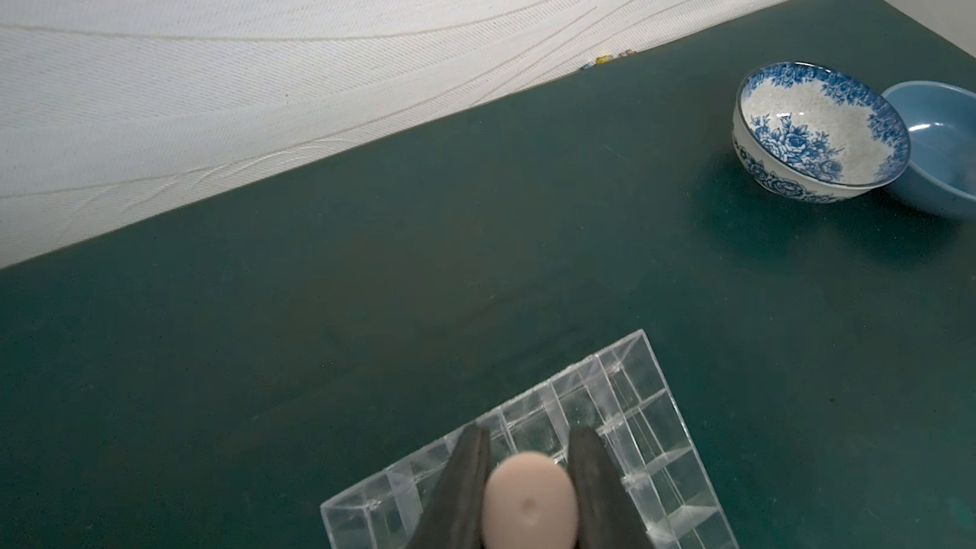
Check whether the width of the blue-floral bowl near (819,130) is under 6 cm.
nope
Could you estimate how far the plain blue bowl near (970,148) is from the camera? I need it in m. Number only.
0.311
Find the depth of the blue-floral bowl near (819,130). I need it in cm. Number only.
30.2
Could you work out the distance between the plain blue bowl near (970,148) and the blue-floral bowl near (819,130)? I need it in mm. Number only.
125
